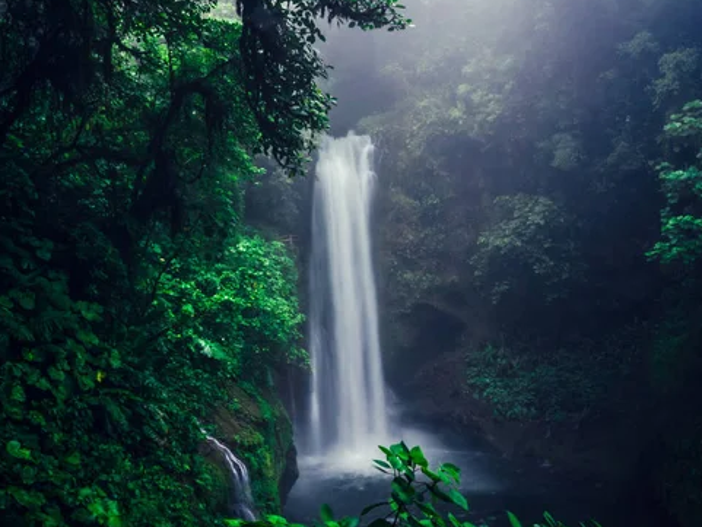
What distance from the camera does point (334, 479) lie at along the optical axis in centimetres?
1634

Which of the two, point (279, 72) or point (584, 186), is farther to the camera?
point (584, 186)

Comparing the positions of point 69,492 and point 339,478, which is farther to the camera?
point 339,478

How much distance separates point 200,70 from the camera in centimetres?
741

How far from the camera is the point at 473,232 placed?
72.4 ft

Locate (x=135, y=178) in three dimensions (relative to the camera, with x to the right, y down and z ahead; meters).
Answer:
(-3.07, -1.20, 7.05)

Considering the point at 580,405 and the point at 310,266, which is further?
the point at 310,266

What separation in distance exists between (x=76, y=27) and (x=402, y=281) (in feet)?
59.1

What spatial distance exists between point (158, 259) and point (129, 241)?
1716 mm

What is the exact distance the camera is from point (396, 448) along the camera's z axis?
1.82 m

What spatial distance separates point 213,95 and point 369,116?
23.4 m

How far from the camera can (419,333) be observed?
22.3 metres

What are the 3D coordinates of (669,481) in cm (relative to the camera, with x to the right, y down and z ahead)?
(788, 538, 1185)

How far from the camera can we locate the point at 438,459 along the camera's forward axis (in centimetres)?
1811

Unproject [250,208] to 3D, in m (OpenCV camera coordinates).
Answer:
(-4.11, -2.27, 20.15)

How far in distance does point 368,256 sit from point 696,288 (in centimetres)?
1298

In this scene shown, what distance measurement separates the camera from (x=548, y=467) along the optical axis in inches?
651

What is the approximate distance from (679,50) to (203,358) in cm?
1923

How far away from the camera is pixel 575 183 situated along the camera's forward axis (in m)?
19.7

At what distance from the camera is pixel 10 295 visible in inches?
164

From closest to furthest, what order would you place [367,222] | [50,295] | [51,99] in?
[50,295], [51,99], [367,222]

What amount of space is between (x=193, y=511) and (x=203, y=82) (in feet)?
18.5

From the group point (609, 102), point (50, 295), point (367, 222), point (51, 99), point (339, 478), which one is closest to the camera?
point (50, 295)
